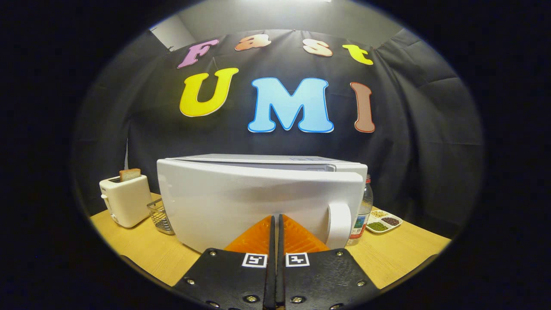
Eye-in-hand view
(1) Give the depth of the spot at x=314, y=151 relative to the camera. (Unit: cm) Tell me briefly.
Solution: 55.7 centimeters from the camera.
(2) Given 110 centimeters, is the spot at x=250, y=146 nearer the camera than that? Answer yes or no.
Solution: Yes.
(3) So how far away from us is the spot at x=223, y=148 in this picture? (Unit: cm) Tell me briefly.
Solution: Estimated at 54.6 centimeters.
